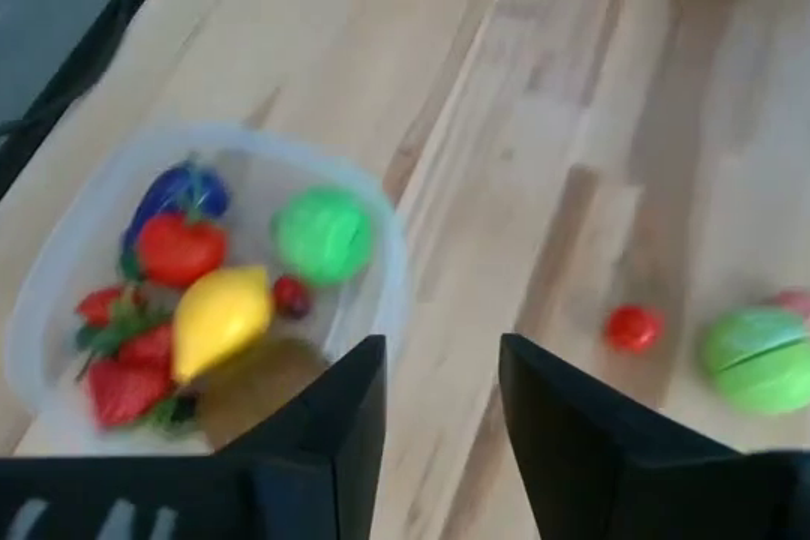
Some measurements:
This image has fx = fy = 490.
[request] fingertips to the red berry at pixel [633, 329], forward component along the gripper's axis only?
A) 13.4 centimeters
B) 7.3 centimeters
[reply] A
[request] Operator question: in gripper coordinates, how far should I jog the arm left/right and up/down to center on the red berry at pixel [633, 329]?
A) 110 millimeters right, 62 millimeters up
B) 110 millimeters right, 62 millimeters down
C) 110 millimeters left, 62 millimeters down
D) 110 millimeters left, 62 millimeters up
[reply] B
